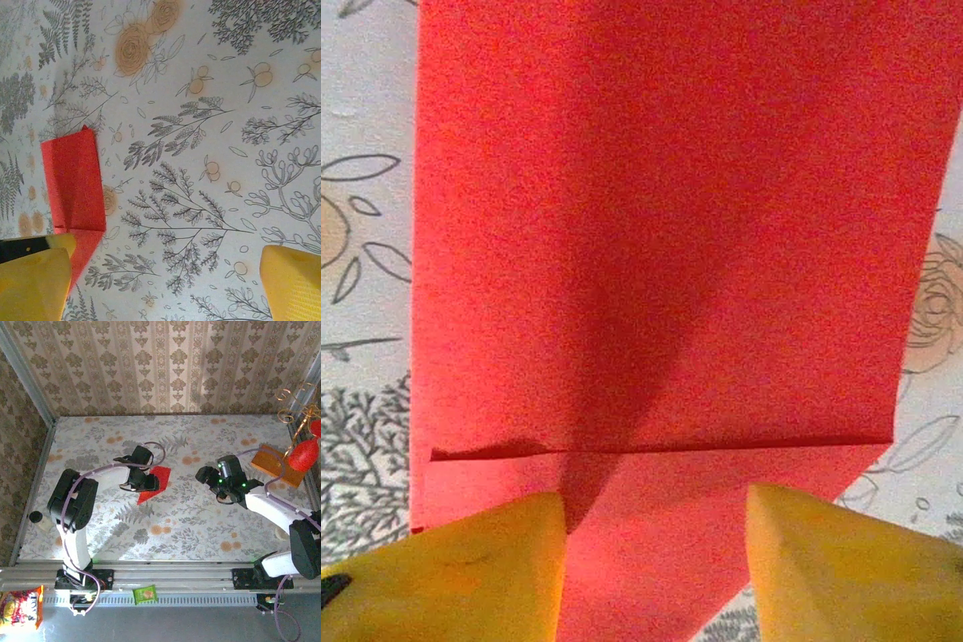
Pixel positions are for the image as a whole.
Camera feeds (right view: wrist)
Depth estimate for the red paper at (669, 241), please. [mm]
89
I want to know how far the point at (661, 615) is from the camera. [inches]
4.2
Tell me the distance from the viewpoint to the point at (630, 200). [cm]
8.5
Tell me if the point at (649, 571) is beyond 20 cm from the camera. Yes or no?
no
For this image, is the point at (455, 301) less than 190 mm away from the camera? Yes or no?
yes
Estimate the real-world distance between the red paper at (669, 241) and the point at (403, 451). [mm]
56
